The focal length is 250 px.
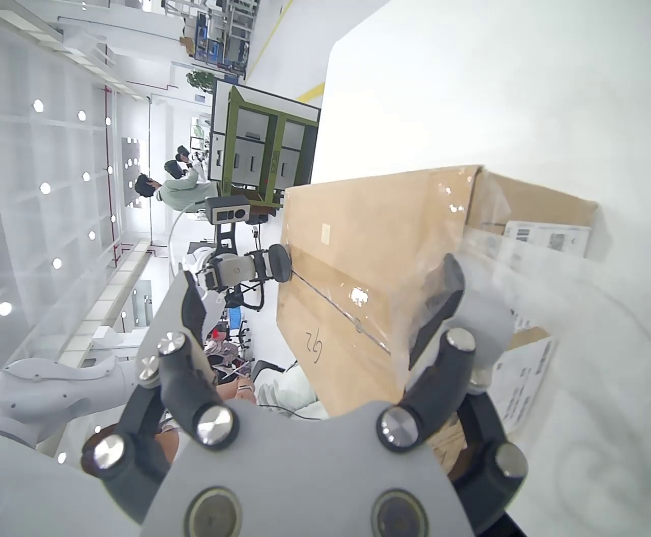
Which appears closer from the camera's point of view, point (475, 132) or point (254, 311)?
point (475, 132)

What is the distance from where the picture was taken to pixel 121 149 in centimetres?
559.0

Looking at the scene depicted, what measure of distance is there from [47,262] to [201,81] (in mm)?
5000

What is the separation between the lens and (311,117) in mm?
1859

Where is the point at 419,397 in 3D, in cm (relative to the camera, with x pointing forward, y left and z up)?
(6.1, -2.7, -3.5)

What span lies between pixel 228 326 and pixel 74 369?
13.449ft

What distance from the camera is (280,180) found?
2.09 metres

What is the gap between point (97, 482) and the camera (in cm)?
28.0

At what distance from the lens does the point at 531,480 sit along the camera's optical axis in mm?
208

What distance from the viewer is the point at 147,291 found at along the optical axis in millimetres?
5871

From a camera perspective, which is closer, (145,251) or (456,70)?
(456,70)

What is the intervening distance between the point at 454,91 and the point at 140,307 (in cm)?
713.6

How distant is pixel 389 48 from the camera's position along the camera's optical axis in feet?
1.26

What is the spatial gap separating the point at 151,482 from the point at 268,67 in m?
4.96

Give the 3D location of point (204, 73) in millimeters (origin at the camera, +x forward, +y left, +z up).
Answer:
(5419, 2618, 4442)

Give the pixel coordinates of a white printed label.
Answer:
(550,237)

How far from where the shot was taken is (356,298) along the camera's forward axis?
204 millimetres

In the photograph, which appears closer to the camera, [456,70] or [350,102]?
[456,70]
